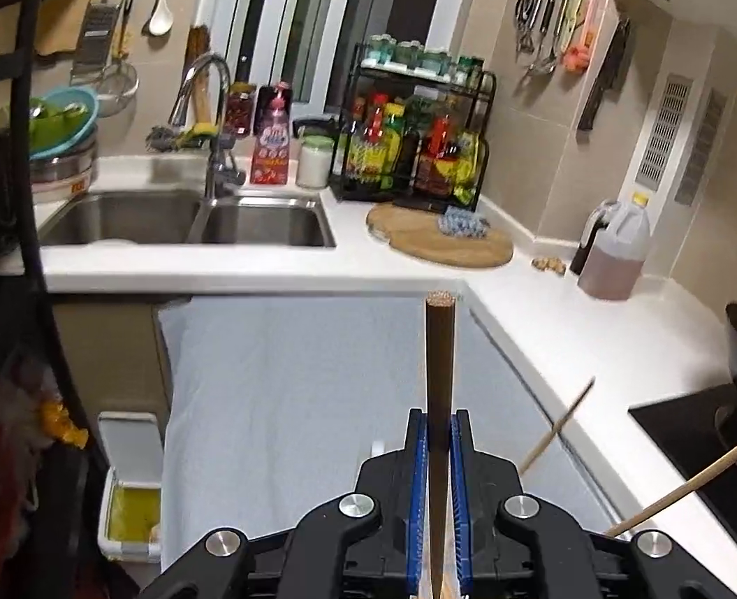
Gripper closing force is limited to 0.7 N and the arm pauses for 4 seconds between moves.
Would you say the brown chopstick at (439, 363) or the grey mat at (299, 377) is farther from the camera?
The grey mat
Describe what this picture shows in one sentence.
A black gripper with blue pads holds a brown stick upright in a kitchen with pale counters, a sink and a rack of bottles.
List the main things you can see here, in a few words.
Gripper, sticks, sink, faucet, bottles, cutting board, jug
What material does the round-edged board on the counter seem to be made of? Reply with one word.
Wood
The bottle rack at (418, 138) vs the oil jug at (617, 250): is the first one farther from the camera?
Yes
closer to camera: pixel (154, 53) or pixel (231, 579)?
Pixel (231, 579)
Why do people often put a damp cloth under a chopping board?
To stop it slipping
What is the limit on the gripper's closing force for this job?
The gripper's closing force is limited to 0.7 N.
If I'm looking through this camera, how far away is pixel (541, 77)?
88.5 centimeters
